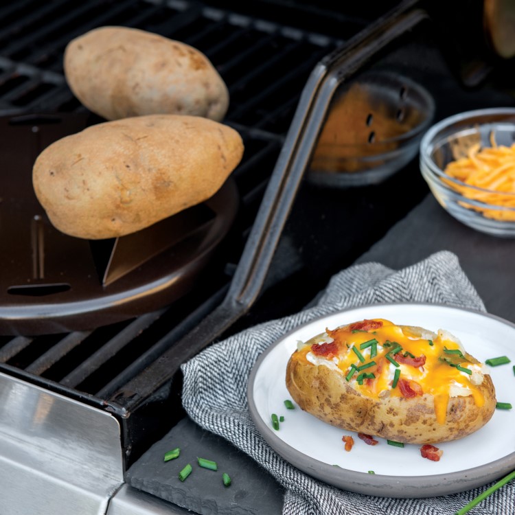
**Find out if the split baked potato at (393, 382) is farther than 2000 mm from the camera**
nope

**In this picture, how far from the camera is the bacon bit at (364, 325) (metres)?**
It's about 0.730 m away.

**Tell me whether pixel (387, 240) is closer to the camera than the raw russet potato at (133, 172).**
nope

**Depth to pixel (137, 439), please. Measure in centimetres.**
The depth is 73.7 cm.

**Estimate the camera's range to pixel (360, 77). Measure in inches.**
34.6 in or so.

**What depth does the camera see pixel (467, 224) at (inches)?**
I'd say 36.9 in.

